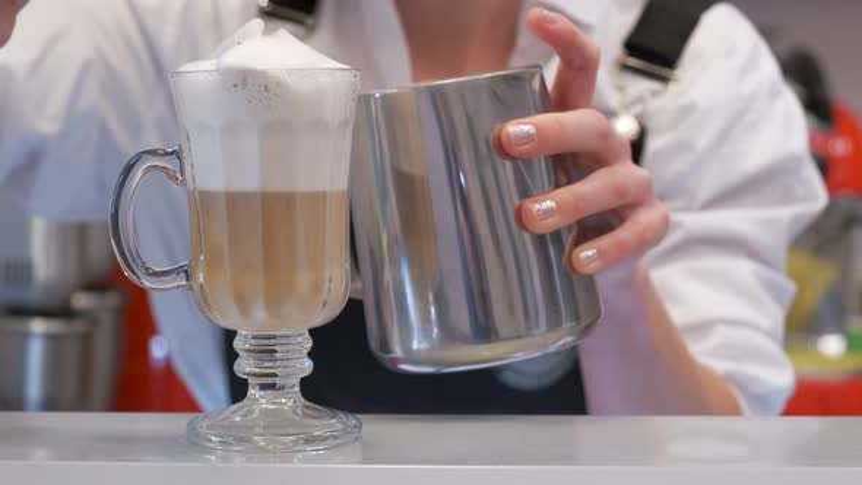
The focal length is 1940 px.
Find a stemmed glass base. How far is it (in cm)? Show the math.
Pixel: (273, 403)
Opposite edges: (192, 419), (358, 419)
Span in the image = 358 - 192 = 166 px
Physical span: about 6.3 cm
Distance from the camera = focal length * physical span / span in the image = 1940 * 6.3 / 166 = 73.6 cm
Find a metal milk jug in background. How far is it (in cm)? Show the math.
Pixel: (459, 231)
Opposite edges: (427, 85), (488, 365)
Span in the image = sqrt((488 - 427)^2 + (365 - 85)^2) = 287 px
Physical span: about 12.1 cm
Distance from the camera = focal length * physical span / span in the image = 1940 * 12.1 / 287 = 81.8 cm
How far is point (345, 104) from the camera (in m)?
0.725
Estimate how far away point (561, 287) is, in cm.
83.0
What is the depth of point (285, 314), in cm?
72.1
